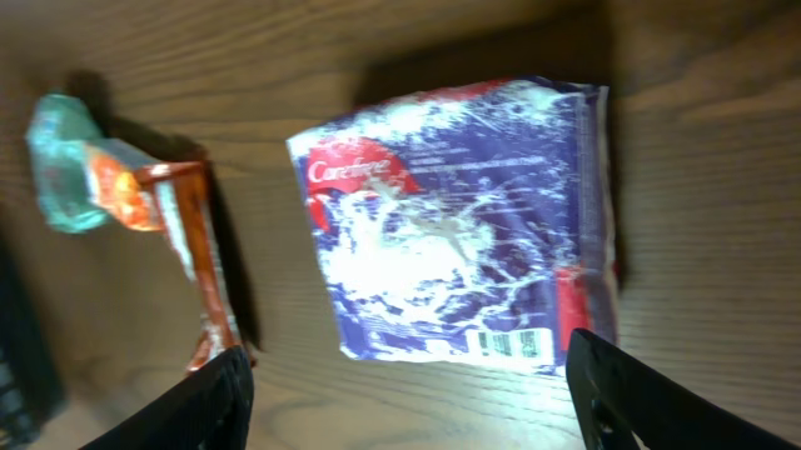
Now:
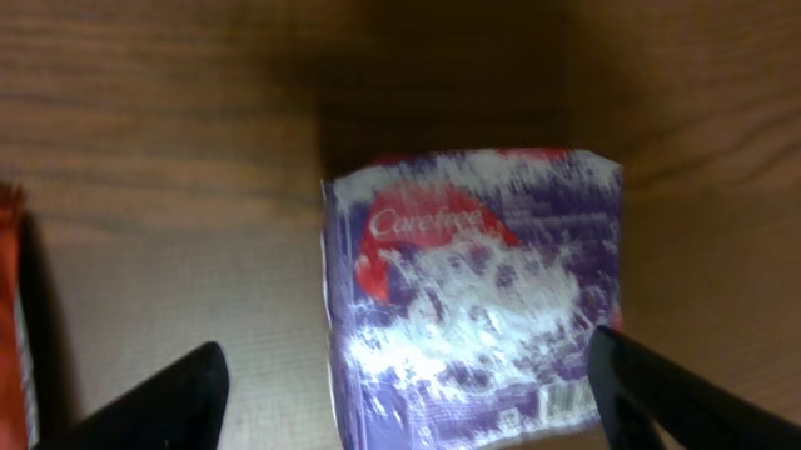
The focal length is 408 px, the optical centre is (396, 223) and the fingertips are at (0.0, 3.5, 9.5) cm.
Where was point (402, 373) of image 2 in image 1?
[346, 288]
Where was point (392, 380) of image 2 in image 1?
[343, 292]
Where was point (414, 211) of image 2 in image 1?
[337, 163]
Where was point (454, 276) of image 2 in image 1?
[359, 219]
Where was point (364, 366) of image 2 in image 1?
[328, 277]
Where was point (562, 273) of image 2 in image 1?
[470, 223]
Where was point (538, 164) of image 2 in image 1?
[454, 107]
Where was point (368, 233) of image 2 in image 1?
[309, 180]
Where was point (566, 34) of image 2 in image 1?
out of view
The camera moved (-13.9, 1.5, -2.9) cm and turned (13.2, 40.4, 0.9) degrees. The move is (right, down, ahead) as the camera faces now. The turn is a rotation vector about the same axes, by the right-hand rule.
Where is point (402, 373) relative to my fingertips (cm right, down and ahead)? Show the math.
In image 1: (346, 288)
Lens distortion: small
Without the rotation = (346, 288) rotated by (-13.2, -40.4, -0.9) degrees = (-73, 459)
Shift in x = -73 - 402 = -475 px
Pixels from centre = -73 - 396 = -469 px
Depth = (focal length * move right - pixels from centre * move ahead) / shift = (408 * (-13.9) - (-469) * (-2.9)) / (-475) = (-5671.2 - 1360.1) / (-475) = -7031.3 / (-475) = 14.8 cm
Right of the camera = (x - centre x) * depth / focal length = (402 - 396) * 14.8 / 408 = 0.2 cm
Down from the camera = (y - centre y) * depth / focal length = (373 - 223) * 14.8 / 408 = 5.4 cm
Offset = (right, down, depth) - fingertips = (0.2, 5.4, 14.8) - (0.0, 3.5, 9.5) = (0.2, 1.9, 5.3) cm
Between the fingers? no
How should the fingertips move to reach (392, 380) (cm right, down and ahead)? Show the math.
In image 1: (343, 292)
Lens distortion: small
Without the rotation = (343, 292) rotated by (-13.2, -40.4, -0.9) degrees = (-81, 468)
Shift in x = -81 - 392 = -473 px
Pixels from centre = -81 - 396 = -477 px
Depth = (focal length * move right - pixels from centre * move ahead) / shift = (408 * (-13.9) - (-477) * (-2.9)) / (-473) = (-5671.2 - 1383.3) / (-473) = -7054.5 / (-473) = 14.9 cm
Right of the camera = (x - centre x) * depth / focal length = (392 - 396) * 14.9 / 408 = -0.1 cm
Down from the camera = (y - centre y) * depth / focal length = (380 - 223) * 14.9 / 408 = 5.7 cm
Offset = (right, down, depth) - fingertips = (-0.1, 5.7, 14.9) - (0.0, 3.5, 9.5) = (-0.1, 2.2, 5.4) cm
Between the fingers? no
